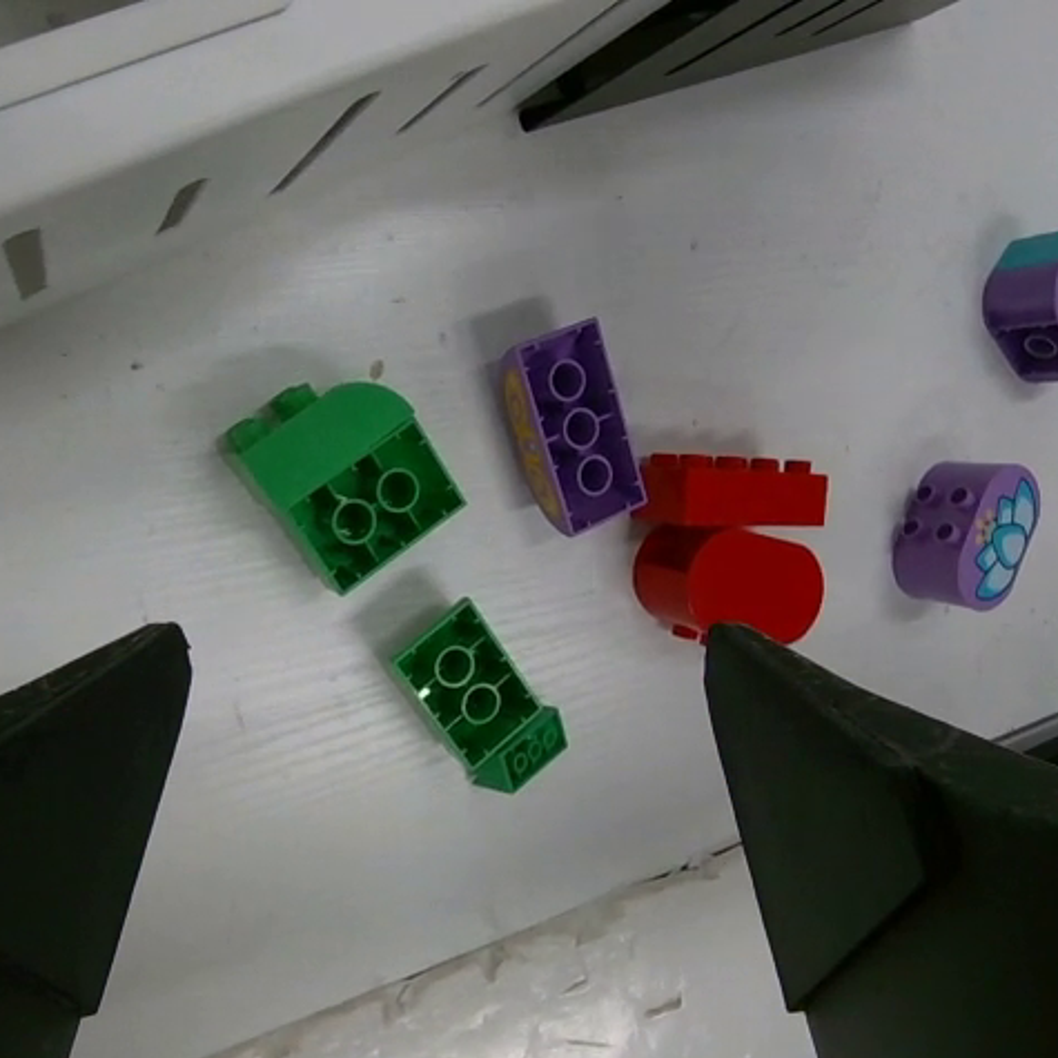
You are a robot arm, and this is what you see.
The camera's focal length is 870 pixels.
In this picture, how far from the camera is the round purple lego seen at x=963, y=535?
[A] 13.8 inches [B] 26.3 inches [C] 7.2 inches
A
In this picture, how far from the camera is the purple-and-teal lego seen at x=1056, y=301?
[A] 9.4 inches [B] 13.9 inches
B
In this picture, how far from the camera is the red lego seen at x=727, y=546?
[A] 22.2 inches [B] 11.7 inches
B
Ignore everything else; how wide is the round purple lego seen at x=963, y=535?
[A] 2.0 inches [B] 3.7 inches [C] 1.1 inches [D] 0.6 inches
A
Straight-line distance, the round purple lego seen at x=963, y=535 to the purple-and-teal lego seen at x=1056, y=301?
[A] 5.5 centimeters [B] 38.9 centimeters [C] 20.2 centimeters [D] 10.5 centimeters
D
